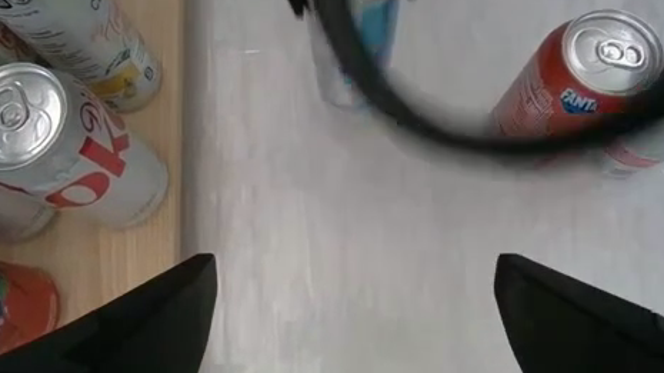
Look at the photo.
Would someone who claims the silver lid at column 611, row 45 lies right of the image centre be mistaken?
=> No
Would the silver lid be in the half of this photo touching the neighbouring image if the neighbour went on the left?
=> No
